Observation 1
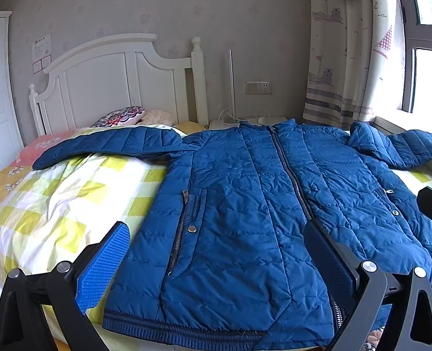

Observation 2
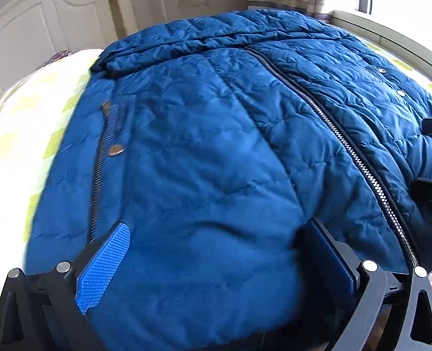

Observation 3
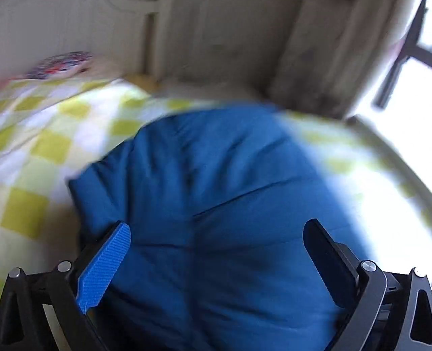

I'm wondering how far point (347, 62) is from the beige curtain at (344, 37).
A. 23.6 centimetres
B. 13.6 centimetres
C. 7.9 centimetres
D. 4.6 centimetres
B
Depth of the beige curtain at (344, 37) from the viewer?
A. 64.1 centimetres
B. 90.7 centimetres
A
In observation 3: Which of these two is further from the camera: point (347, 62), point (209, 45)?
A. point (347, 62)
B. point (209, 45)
B
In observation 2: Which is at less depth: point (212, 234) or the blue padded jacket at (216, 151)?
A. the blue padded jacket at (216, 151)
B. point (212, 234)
B
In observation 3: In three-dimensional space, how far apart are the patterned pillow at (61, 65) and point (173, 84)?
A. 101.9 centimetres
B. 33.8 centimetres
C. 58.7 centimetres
C
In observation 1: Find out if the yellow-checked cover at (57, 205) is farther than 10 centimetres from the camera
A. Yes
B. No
A
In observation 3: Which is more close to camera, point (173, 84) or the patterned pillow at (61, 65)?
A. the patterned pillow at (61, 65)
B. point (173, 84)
A
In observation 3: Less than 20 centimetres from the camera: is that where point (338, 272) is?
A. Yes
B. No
A
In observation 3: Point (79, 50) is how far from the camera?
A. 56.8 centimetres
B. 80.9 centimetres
B
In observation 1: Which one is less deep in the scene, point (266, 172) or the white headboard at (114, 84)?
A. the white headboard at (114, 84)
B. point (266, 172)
B
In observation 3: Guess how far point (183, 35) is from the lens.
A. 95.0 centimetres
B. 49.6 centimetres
A
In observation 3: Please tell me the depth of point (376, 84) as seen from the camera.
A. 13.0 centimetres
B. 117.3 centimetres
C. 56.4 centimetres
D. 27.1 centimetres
C
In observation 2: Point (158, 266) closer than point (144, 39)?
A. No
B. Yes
B
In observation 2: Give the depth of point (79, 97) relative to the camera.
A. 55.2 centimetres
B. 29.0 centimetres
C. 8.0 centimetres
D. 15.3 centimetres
B
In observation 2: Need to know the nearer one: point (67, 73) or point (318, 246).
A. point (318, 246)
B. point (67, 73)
A
